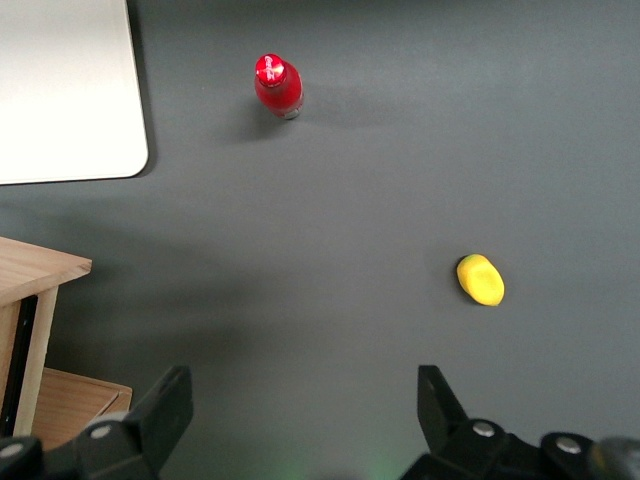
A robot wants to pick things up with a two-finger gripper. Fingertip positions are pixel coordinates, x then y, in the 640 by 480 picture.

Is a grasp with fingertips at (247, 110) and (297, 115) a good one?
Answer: No

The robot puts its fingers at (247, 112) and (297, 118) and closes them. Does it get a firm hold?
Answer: No

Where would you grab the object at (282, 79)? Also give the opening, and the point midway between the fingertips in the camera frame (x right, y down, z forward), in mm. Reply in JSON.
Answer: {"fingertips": [[250, 92], [302, 71]], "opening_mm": 58, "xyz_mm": [-49, -164, 396]}

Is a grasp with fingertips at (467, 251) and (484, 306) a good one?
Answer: Yes

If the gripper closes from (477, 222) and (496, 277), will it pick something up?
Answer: No

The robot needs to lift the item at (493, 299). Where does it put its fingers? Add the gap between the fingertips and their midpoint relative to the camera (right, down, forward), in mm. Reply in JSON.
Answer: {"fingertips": [[454, 291], [499, 268]], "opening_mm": 74, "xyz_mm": [225, 58, 567]}

